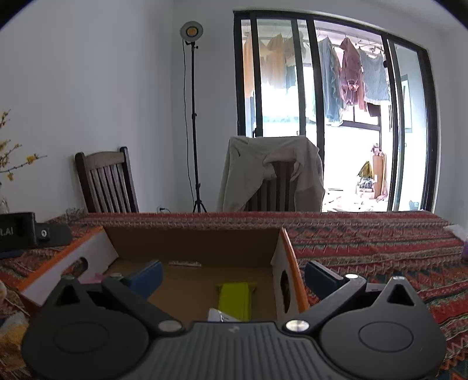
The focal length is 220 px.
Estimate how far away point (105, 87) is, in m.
0.839
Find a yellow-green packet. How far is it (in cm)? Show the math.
Pixel: (235, 299)
Edges: (218, 299), (251, 302)
Size in pixels = sqrt((251 - 218)^2 + (302 - 299)^2) = 33 px
True size: about 4.0 cm
Depth = focal length * true size / size in pixels = 220 * 4.0 / 33 = 26.7 cm
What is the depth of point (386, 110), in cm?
267.9
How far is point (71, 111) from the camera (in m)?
0.651
